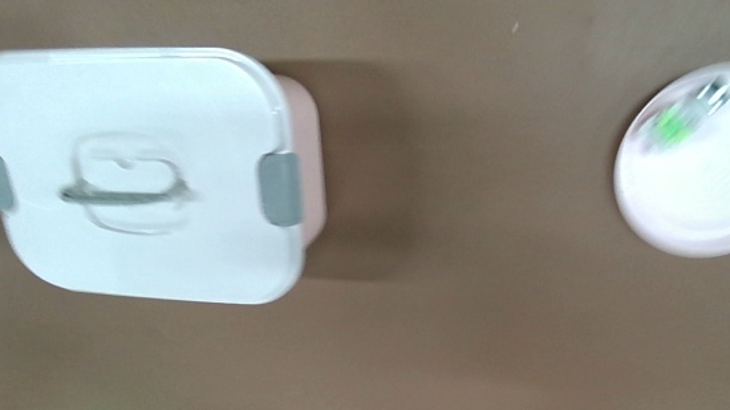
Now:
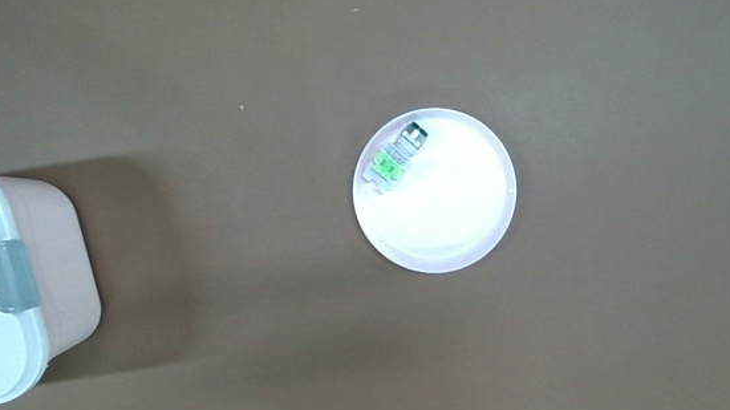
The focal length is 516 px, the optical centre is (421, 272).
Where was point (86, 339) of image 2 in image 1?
[310, 243]
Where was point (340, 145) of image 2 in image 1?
[618, 89]
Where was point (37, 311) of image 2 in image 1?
[300, 227]
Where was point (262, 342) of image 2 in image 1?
[475, 281]
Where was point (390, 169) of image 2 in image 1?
[675, 131]
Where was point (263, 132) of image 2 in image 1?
[534, 59]
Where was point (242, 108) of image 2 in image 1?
[517, 27]
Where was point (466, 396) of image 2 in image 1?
[672, 377]
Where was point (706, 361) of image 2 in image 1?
out of view
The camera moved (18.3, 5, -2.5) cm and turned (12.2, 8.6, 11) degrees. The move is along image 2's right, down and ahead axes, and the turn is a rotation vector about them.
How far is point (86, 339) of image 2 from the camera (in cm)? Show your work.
Match in image 1: (310, 243)
Lens distortion: small
Without the rotation = (310, 243) rotated by (-12.2, -8.6, -11) degrees = (230, 385)
Shift in x = 230 - 86 = 144 px
Pixels from centre = 230 - 421 = -191 px
Depth = (focal length · move right - pixels from centre · move ahead) / shift = (516 · 18.3 - (-191) · (-2.5)) / 144 = (9442.8 - 477.5) / 144 = 8965.3 / 144 = 62.3 cm
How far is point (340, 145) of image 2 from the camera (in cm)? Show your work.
Match in image 1: (618, 89)
Lens distortion: small
Without the rotation = (618, 89) rotated by (-12.2, -8.6, -11) degrees = (501, 186)
Shift in x = 501 - 340 = 161 px
Pixels from centre = 501 - 421 = 80 px
Depth = (focal length · move right - pixels from centre · move ahead) / shift = (516 · 18.3 - 80 · (-2.5)) / 161 = (9442.8 - (-200)) / 161 = 9642.8 / 161 = 59.9 cm
